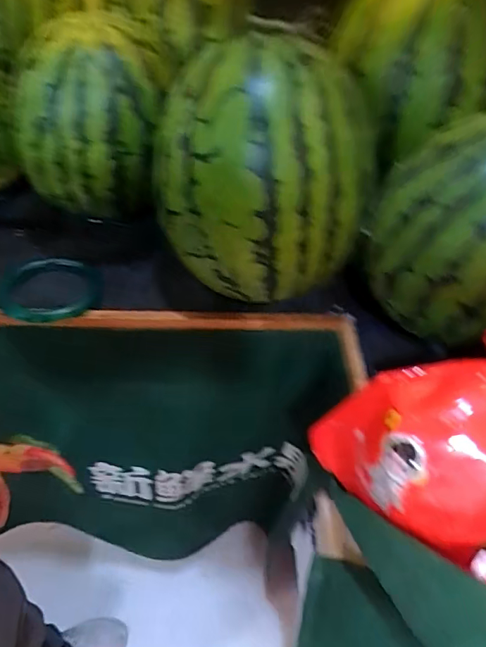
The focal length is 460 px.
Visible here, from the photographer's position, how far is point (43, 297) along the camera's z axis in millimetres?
666

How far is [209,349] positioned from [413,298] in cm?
32.4

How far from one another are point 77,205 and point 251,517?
3.318 feet

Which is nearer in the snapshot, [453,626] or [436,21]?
[453,626]

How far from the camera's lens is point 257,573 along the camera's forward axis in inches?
50.97

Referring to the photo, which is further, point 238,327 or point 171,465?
point 171,465

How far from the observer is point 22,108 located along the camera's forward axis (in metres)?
0.616

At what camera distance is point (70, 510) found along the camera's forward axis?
1334 millimetres

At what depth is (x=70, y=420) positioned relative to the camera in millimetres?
839

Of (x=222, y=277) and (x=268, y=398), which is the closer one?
(x=222, y=277)

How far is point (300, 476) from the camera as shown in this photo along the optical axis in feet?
3.474

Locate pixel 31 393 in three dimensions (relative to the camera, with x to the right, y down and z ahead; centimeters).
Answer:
(-36.2, 12.0, 78.6)

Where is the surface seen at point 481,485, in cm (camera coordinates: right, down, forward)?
(18.9, 12.8, 36.5)

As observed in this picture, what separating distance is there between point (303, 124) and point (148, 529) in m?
1.245

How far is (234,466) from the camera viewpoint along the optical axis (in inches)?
39.21

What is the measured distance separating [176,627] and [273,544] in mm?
344

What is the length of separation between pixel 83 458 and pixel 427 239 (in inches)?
30.59

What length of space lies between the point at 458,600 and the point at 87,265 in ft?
1.995

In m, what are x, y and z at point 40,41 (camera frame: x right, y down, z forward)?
(-0.279, -0.388, 0.632)

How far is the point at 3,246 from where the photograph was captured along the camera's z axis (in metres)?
0.747

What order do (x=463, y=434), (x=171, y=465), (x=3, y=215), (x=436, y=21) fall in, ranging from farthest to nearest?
(x=171, y=465)
(x=3, y=215)
(x=436, y=21)
(x=463, y=434)

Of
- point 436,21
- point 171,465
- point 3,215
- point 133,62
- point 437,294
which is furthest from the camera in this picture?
point 171,465

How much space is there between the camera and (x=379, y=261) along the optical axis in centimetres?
52.6
